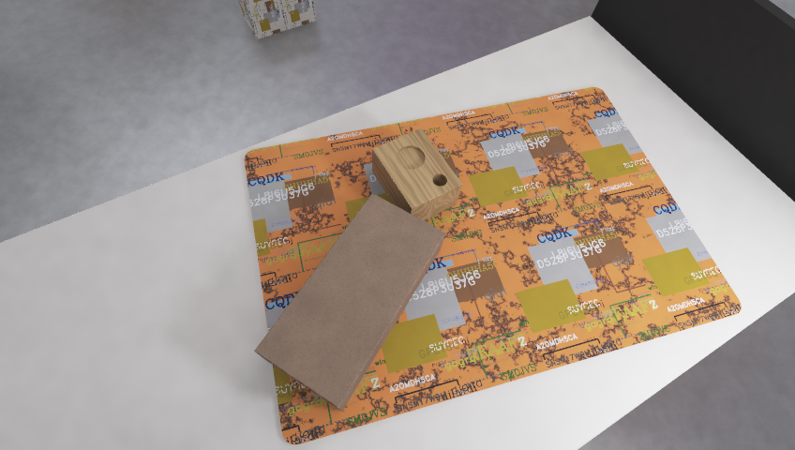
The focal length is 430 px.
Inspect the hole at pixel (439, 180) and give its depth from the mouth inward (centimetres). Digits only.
1.8

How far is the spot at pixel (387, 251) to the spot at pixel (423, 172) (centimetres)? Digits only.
12.1

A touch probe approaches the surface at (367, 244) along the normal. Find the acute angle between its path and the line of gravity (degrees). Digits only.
0

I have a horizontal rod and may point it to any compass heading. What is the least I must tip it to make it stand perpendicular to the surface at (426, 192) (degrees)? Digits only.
90

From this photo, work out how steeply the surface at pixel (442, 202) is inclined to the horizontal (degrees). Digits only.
90

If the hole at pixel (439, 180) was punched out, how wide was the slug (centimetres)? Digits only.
1.9

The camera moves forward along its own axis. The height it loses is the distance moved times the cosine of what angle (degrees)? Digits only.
27

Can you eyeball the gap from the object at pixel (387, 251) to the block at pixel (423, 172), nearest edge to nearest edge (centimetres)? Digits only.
0.6

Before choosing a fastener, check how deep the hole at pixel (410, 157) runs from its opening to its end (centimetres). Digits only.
0.5

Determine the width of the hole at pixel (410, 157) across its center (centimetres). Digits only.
3.8

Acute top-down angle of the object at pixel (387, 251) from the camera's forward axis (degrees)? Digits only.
26

